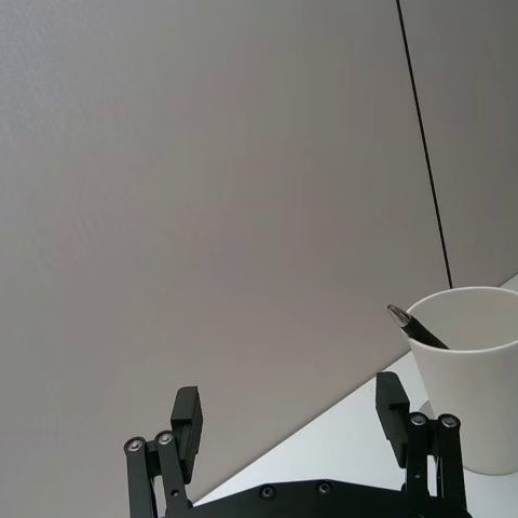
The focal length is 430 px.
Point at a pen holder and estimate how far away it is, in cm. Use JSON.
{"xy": [481, 382], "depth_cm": 26.2}
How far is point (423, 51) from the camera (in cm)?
43.3
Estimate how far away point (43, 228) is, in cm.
27.6
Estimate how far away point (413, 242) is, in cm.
45.0
